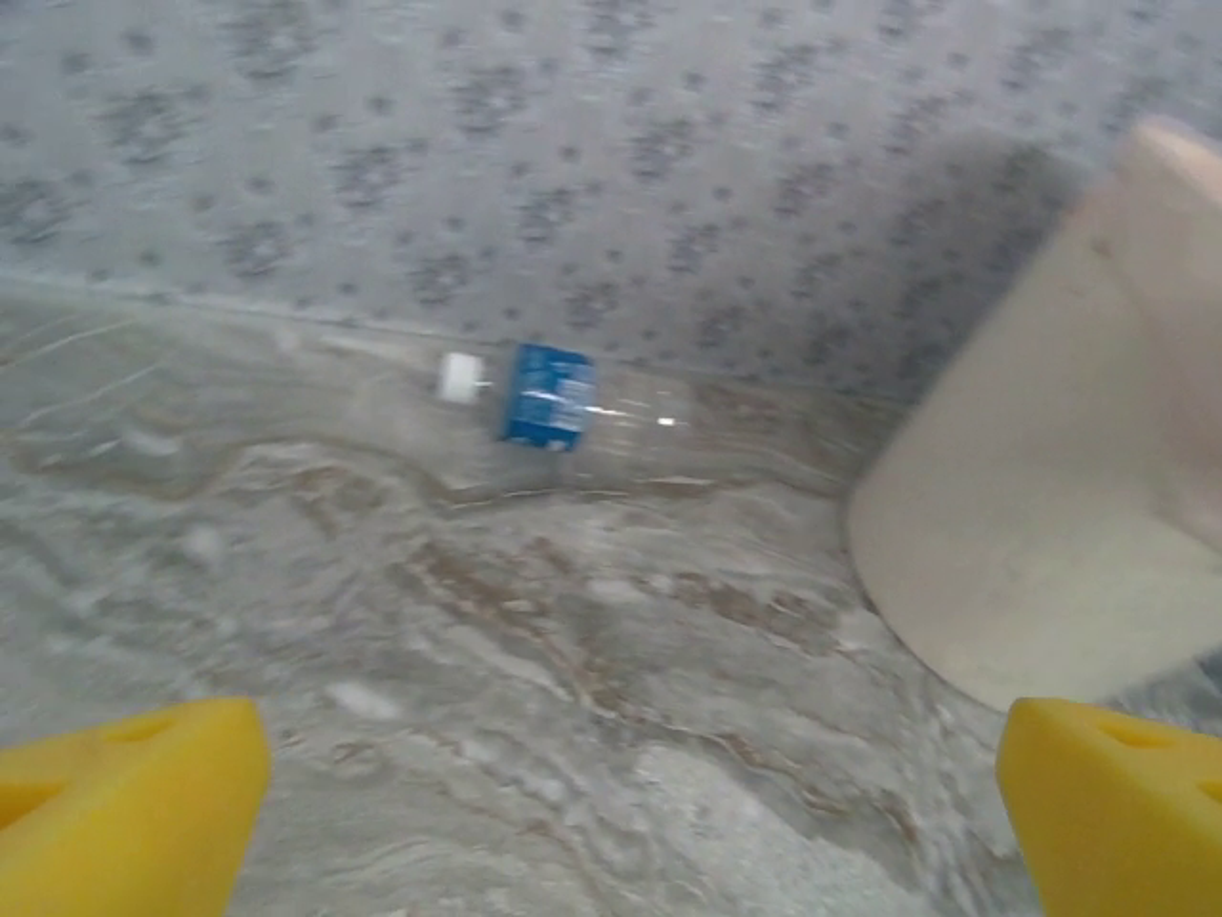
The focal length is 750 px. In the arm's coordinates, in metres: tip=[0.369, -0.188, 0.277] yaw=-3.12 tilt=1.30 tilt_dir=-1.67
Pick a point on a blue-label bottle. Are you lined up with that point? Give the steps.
Blue-label bottle: pixel (554, 398)
Going straight down, the gripper lands: below the image
Error right in the image ≈ 0.031 m
Error up in the image ≈ 0.310 m
Image right, in the arm's axes = (cos(yaw), sin(yaw)) = (cos(-3.12), sin(-3.12)) = (-1.000, -0.022)
Image up, in the arm's axes = (-sin(yaw), cos(yaw)) = (0.022, -1.000)
Move = error right × image right + error up × image up = 0.031 × (-1.000, -0.022) + 0.310 × (0.022, -1.000) = (-0.024, -0.311) m
Goal = tip + move = (0.369, -0.188) + (-0.024, -0.311) = (0.345, -0.499) m
Length of the move = √((-0.024)² + (-0.311)²) = 0.312 m
Lined up (within 0.02 m)? 0.312 ≥ 0.02, so no
